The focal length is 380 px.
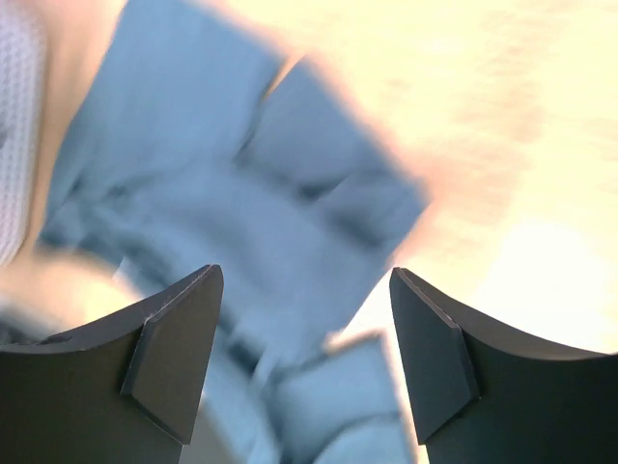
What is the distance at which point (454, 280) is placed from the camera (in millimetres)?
320

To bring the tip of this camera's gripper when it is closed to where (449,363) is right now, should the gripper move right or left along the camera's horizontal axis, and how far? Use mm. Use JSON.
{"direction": "right", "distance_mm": 35}

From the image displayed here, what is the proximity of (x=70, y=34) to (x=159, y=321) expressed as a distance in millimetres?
474

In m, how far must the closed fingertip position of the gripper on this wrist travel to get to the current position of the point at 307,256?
0.201

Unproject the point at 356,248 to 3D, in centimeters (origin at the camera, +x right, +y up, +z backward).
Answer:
(4.1, -1.5, -33.6)

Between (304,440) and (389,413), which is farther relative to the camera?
(304,440)

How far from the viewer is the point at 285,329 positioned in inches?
14.38

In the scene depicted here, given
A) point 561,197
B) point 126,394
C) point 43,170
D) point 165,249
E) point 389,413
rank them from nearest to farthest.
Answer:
point 126,394, point 561,197, point 389,413, point 165,249, point 43,170

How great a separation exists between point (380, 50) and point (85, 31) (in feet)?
1.082

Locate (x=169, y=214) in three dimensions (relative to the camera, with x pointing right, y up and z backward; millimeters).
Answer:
(-148, 18, -396)

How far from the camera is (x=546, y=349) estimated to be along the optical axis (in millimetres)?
69

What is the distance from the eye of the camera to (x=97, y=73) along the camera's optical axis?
41.3 cm

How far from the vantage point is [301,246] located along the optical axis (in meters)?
0.352

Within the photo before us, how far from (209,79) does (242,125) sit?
0.198 feet

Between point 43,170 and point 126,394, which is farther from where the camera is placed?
point 43,170

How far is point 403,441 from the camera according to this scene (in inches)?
13.38

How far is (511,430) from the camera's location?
64 millimetres

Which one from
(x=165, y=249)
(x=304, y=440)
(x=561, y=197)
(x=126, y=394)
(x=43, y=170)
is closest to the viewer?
(x=126, y=394)

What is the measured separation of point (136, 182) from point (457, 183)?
323mm

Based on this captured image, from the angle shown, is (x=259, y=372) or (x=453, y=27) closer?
(x=453, y=27)

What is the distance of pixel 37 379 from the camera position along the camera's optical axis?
0.166 feet

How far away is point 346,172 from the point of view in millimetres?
341

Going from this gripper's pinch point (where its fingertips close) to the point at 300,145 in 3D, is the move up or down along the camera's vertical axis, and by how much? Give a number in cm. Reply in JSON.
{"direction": "up", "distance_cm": 9.8}

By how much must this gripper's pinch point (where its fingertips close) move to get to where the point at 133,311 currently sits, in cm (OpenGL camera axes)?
(-4.2, -0.2, 5.4)

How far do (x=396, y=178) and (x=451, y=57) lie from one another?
4.26 inches

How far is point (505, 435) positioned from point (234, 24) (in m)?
0.396

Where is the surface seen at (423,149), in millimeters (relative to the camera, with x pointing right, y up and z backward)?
(96, 70, -321)
